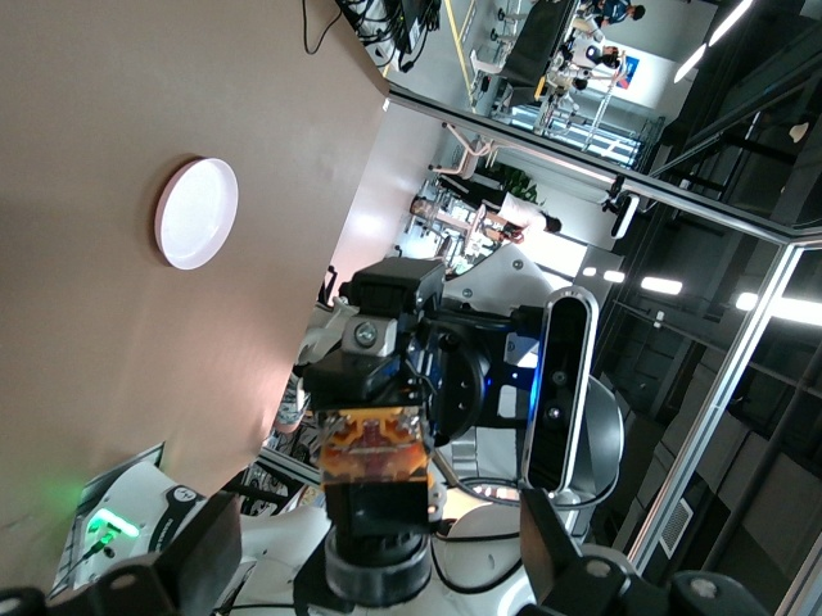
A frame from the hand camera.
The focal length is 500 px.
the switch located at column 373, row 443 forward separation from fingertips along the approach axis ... 4.7 cm
